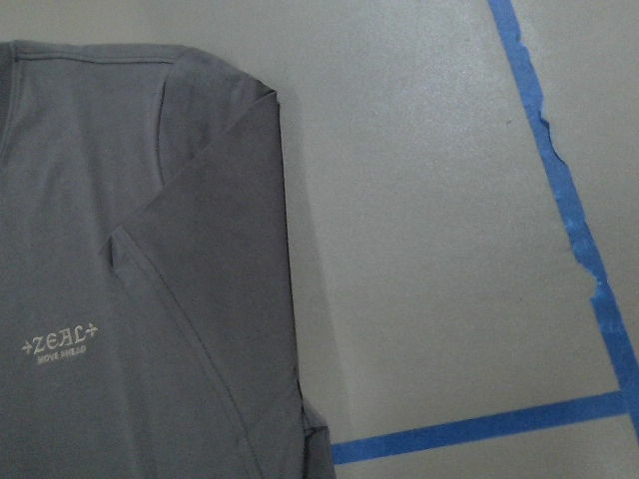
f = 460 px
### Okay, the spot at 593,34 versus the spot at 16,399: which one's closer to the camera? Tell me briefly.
The spot at 593,34 is nearer.

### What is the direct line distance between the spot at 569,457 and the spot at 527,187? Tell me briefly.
It comes to 12.2 cm.

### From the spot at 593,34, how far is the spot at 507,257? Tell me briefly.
Roughly 11.7 cm in a straight line.

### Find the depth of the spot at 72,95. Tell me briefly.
About 29.7 cm.

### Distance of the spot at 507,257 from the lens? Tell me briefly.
Approximately 21.9 cm.

